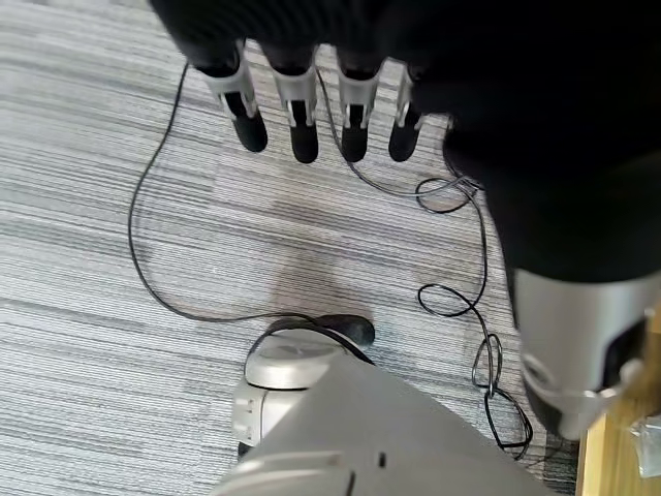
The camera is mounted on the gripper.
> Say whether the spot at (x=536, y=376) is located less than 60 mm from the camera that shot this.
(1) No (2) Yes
(1)
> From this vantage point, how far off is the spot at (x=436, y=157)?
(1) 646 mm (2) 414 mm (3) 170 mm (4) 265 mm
(1)
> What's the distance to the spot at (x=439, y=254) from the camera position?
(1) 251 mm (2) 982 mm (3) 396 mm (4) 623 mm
(4)
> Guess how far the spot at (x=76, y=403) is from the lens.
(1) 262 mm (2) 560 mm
(2)
